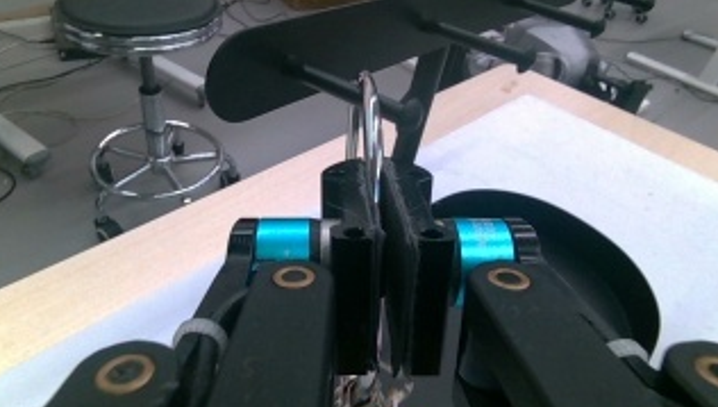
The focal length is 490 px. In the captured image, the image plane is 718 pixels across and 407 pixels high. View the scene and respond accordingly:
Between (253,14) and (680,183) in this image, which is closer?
(680,183)

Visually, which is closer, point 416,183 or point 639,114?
point 416,183

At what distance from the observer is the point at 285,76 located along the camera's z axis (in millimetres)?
134

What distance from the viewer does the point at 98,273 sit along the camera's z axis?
0.311m

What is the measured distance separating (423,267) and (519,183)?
377 millimetres

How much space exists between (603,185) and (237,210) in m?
0.321

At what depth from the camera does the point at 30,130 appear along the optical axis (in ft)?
4.558

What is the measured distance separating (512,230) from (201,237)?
0.294 m

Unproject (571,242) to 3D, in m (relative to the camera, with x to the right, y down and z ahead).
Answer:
(0.150, 0.027, 0.360)

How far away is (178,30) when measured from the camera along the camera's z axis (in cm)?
88.3

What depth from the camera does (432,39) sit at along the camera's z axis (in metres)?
0.184

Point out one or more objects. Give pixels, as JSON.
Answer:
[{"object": "silver key ring", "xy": [366, 117]}, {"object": "black hanger bar", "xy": [382, 32]}]

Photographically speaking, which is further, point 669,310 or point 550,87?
point 550,87

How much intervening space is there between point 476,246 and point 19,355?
0.285 meters

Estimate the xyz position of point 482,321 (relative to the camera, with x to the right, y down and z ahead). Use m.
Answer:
(0.017, 0.016, 0.069)

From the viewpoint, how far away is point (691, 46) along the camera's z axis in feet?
9.090

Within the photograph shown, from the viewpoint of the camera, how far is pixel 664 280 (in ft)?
1.203

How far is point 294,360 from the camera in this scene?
5.7cm
